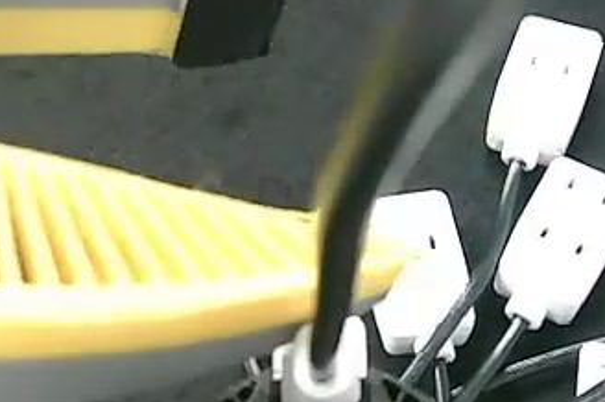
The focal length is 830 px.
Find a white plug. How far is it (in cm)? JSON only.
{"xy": [546, 78], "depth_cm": 28.5}
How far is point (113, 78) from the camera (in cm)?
29.3
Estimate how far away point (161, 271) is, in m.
0.085
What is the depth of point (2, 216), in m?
0.082
